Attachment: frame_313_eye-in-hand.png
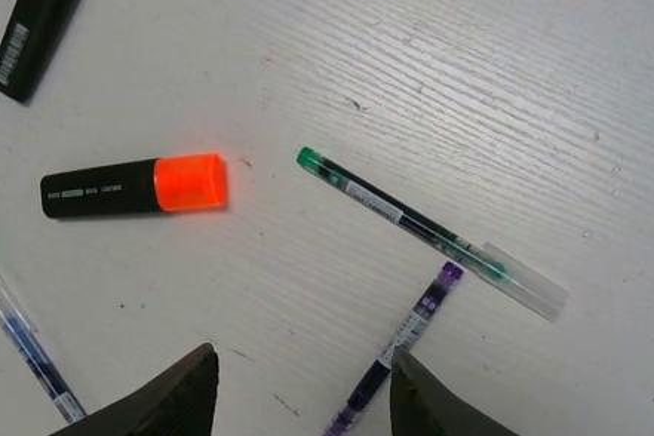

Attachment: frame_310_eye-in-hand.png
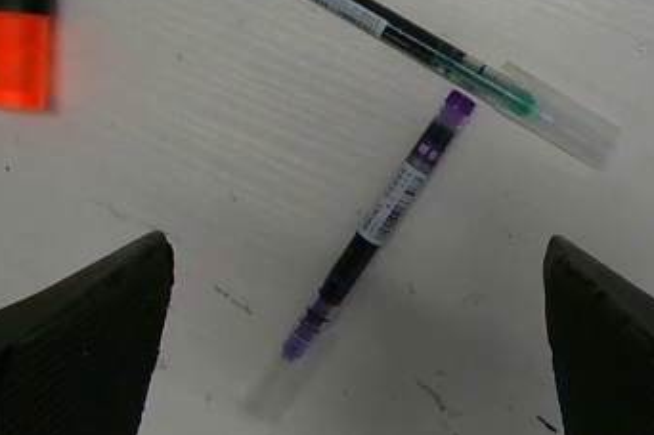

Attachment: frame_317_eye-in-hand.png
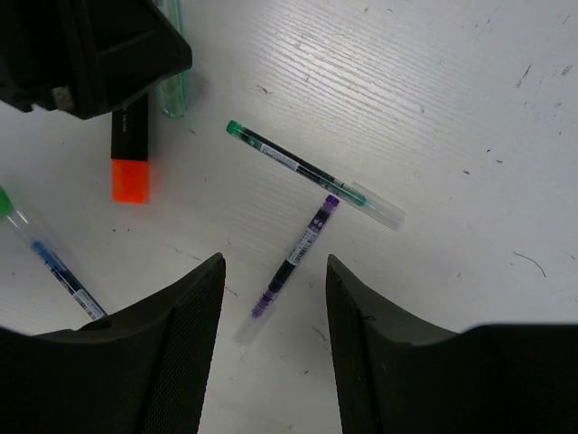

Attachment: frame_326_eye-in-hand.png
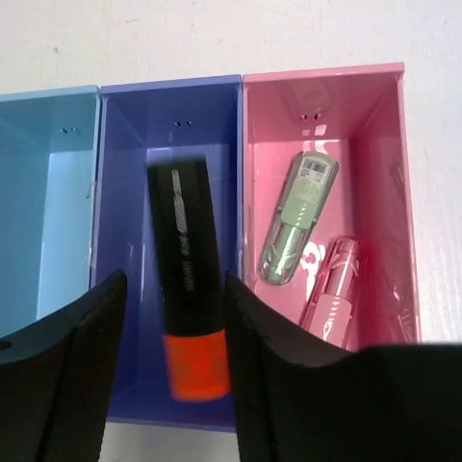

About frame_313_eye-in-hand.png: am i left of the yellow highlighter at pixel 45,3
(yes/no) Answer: No
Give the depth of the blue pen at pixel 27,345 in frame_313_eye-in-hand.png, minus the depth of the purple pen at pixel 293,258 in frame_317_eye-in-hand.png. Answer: 2.6 in
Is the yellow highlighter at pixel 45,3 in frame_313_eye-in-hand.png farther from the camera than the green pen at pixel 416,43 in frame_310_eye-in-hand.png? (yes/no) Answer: Yes
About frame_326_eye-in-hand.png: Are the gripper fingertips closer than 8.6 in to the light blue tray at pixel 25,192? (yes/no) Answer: Yes
